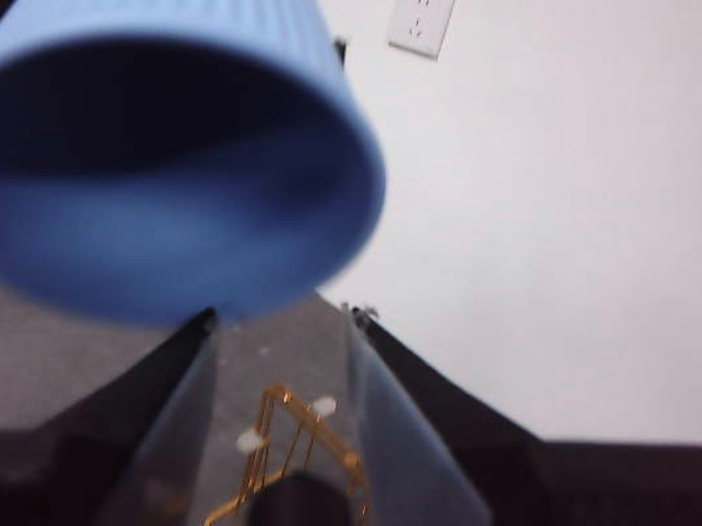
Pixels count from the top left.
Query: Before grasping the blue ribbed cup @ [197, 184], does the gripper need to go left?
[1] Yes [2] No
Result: [1]
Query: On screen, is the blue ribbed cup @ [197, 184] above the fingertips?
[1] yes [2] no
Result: [1]
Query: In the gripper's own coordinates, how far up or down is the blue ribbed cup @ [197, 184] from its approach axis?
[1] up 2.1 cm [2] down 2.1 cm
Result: [1]
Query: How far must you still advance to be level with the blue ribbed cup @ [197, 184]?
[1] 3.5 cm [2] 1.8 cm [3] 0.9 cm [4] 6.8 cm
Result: [1]
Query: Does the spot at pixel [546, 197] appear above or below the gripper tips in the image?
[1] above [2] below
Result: [1]
